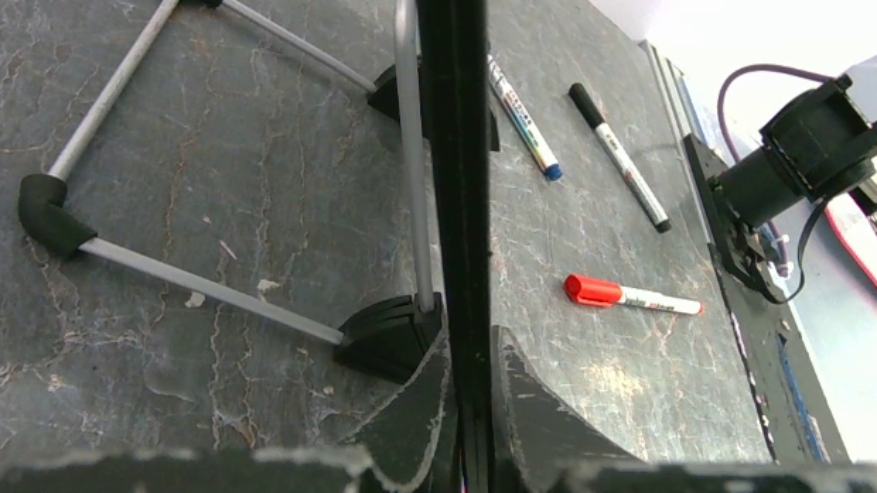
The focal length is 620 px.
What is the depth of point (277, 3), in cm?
30.5
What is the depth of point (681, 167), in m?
0.60
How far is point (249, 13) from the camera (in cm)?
28.1
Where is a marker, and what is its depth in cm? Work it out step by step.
Location: (587, 108)
Edges: (572, 84), (667, 230)
Apparent size = sqrt((667 - 572)^2 + (230 - 84)^2) = 174 px
Physical size: about 14.1 cm
Depth = focal length * physical size / apparent size = 620 * 14.1 / 174 = 50.2 cm
